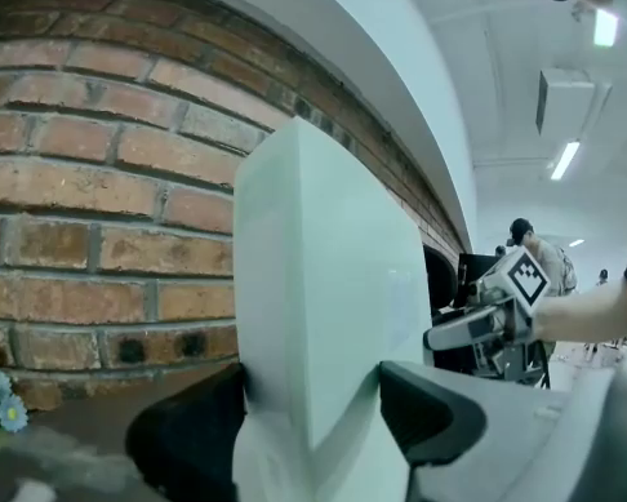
(1) delta depth pixel (x=431, y=256) vs pixel (x=290, y=296)? In millimeters, please.
Solution: About 355 millimeters.
(2) Is the box at (x=329, y=306) less than 100 millimeters from the camera? Reply YES or NO.
Solution: YES.
(3) Find the distance between pixel (x=431, y=256) and the box at (x=329, y=306). In millimeters, please.
Solution: About 441 millimeters.
(4) distance camera pixel (x=265, y=177)
In millimeters, please.
Solution: About 74 millimeters.
